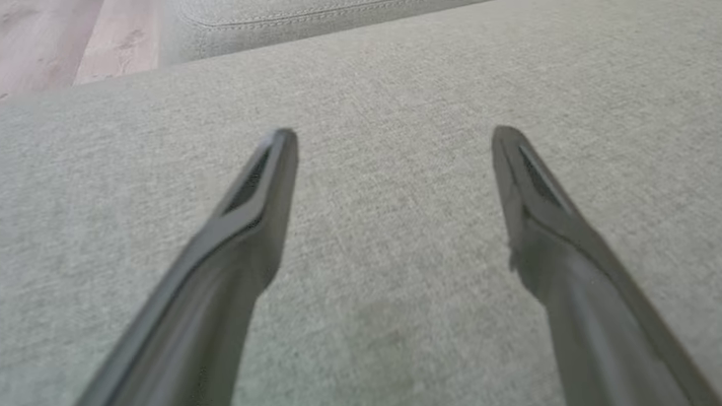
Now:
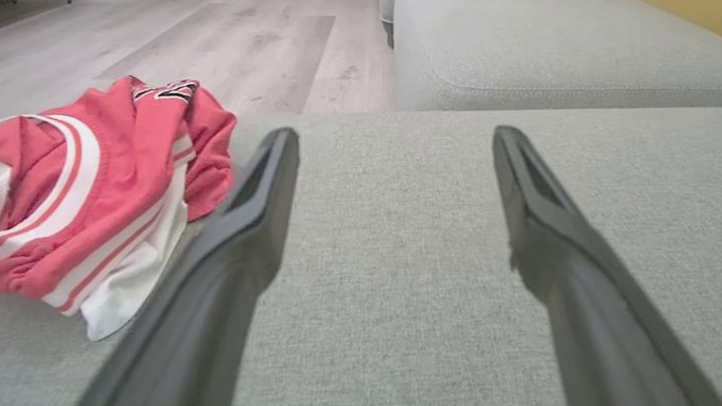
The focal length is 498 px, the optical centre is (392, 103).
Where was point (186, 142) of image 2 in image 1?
out of view
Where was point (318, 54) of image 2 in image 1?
[91, 23]
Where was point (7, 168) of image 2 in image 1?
out of view
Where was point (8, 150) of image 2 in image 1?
out of view
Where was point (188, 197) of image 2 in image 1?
out of view
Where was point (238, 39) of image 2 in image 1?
out of view
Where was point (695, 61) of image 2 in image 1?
out of view
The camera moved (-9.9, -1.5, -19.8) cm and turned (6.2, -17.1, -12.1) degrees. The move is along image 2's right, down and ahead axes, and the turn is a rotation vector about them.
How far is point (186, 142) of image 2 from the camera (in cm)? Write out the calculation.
Same point in image 1: out of view, so can't triangulate
Depth ≈ 32.2 cm
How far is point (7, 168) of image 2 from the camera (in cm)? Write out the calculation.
Same point in image 1: out of view, so can't triangulate
Depth ≈ 28.5 cm
